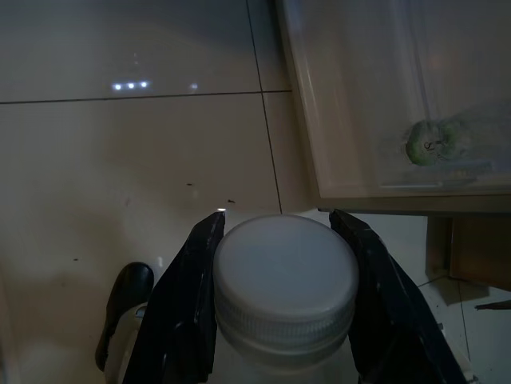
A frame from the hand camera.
gripper opening for the white-capped bottle at (287, 276): 3 centimetres
depth of the white-capped bottle at (287, 276): 7 centimetres
